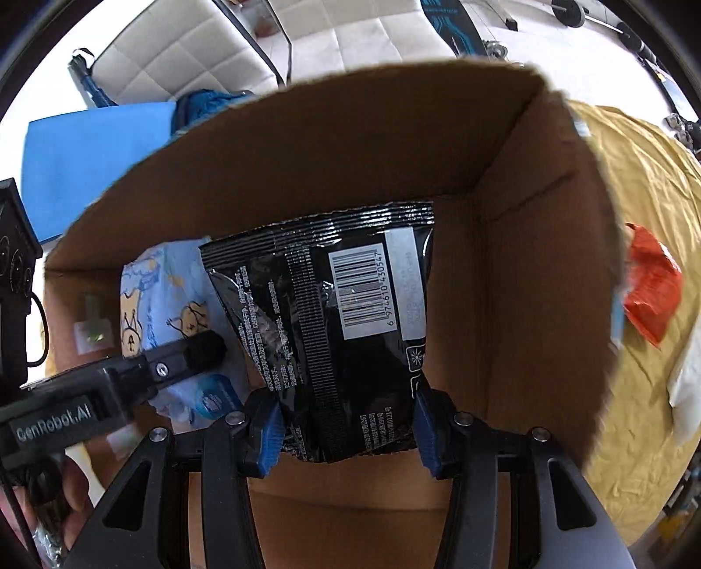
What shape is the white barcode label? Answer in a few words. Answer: Rectangular
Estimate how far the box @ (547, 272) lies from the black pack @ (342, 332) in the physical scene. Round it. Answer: Just about 7 centimeters.
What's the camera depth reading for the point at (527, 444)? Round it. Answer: I'd estimate 5 centimeters.
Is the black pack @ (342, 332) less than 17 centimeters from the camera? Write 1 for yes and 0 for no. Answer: 1
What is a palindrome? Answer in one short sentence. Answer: A palindrome is a word or phrase that reads the same forwards and backwards.
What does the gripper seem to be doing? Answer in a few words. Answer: Moving a packet into or out of a box
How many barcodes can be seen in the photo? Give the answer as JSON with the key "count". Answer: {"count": 1}
